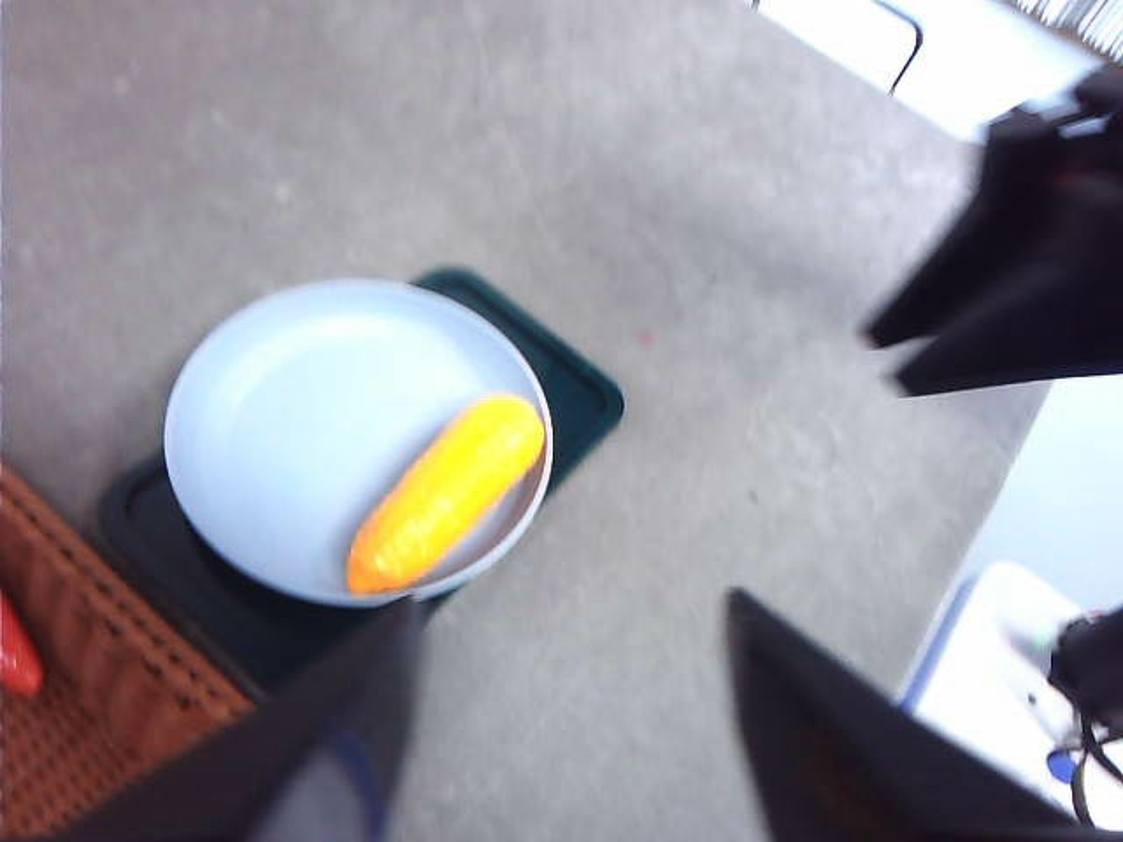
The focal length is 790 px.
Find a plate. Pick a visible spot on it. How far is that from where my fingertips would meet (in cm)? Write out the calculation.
Where the fingertips would meet: at (581, 613), depth ≈ 12.3 cm
Plate: at (300, 421), depth ≈ 45.7 cm
Ahead = object depth - fingertip depth = 45.7 - 12.3 = 33.4 cm
Right of the fingertips ≈ -15.8 cm
Down from the fingertips ≈ -3.0 cm
Straight-line distance = √(ahead² + right² + down²) = √(33.4² + (-15.8)² + (-3.0)²) = 37.1 cm
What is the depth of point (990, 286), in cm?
23.7
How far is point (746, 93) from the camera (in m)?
0.763
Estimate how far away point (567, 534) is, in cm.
46.3
